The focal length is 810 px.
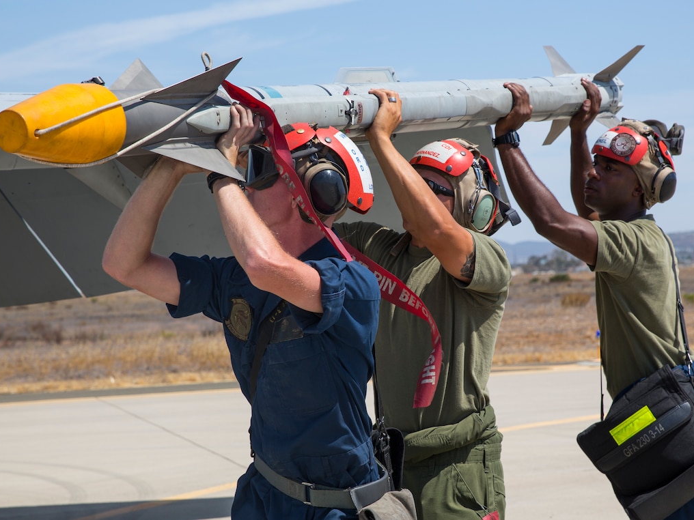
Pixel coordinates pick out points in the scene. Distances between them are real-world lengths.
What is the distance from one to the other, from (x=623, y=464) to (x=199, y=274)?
224 centimetres

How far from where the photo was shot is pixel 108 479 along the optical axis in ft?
26.6

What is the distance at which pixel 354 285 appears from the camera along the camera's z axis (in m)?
2.54

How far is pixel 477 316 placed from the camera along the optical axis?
3.44 meters

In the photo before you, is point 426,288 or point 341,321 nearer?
point 341,321

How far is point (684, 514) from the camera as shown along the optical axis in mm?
3652

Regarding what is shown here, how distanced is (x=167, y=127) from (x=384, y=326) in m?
1.36

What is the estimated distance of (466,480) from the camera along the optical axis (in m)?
3.31

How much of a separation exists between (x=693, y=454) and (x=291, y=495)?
6.72ft

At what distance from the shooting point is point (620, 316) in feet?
12.9

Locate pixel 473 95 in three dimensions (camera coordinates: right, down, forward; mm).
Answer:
(640, -833, 4080)

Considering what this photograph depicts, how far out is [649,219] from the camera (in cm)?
417

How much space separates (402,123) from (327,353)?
1603 millimetres

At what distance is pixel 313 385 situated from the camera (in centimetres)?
255

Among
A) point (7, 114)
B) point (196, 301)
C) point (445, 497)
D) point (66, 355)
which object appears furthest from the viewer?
point (66, 355)

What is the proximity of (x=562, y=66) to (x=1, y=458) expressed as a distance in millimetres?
7644

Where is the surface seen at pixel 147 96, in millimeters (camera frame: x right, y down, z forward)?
(-658, -541, 2662)

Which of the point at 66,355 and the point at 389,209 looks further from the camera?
the point at 66,355

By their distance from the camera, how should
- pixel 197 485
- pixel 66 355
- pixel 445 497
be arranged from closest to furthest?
pixel 445 497 → pixel 197 485 → pixel 66 355

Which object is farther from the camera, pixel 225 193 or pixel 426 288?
pixel 426 288

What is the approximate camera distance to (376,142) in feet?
11.4

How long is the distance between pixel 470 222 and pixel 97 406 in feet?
34.9

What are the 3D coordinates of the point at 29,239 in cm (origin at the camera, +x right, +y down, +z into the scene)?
(-188, -12, 477)
